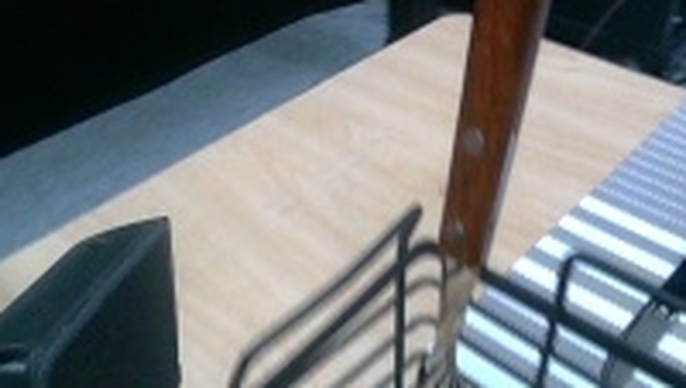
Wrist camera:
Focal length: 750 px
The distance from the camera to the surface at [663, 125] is 483 mm.
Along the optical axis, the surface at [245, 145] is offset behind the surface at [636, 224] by 77 mm.
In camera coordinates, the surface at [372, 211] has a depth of 425 mm.
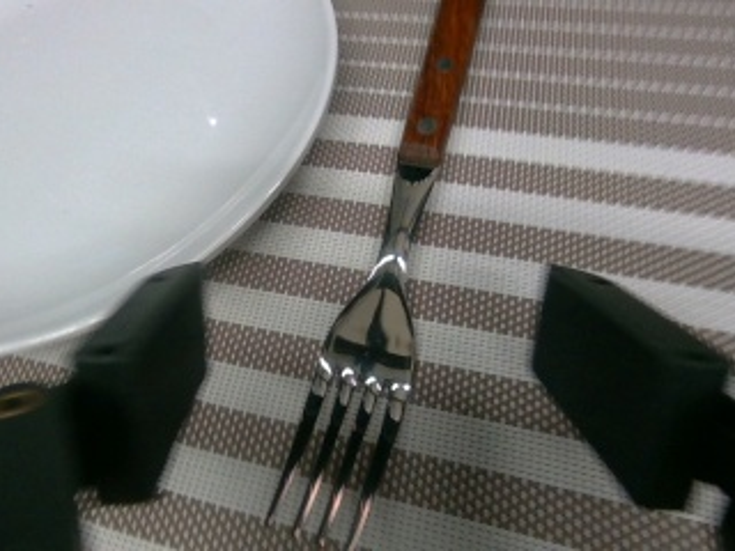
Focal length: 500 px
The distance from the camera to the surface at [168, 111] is 170 mm.
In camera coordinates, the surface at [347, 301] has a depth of 139 mm.
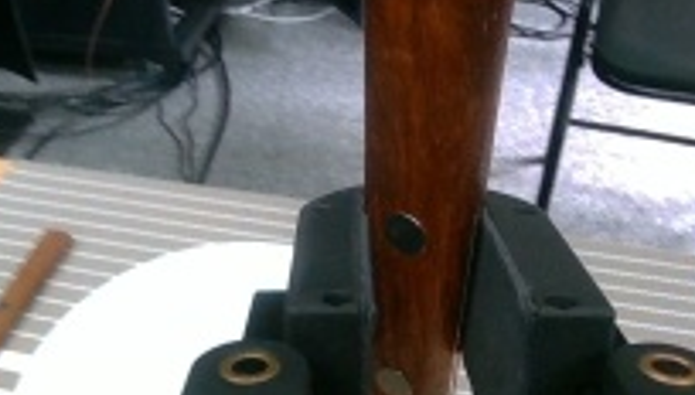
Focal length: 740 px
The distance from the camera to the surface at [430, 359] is 97 mm.
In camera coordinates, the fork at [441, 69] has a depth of 75 mm.
